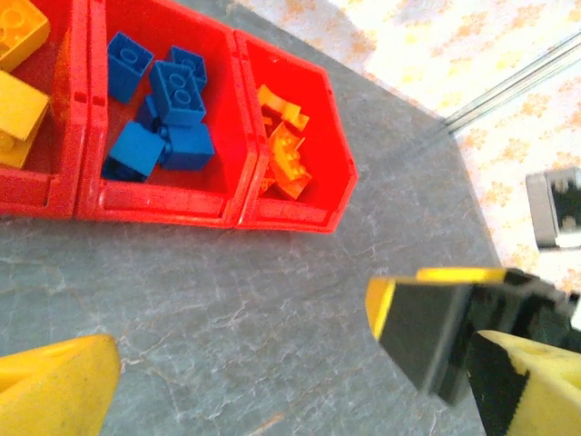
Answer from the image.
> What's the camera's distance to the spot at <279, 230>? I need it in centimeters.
37.5cm
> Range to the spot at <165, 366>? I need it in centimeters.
25.6cm
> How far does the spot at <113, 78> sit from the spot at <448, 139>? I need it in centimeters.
70.5cm
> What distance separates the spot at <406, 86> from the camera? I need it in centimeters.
73.0cm
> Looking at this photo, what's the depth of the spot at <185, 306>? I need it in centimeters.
28.3cm
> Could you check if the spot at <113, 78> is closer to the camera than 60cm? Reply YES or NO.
YES
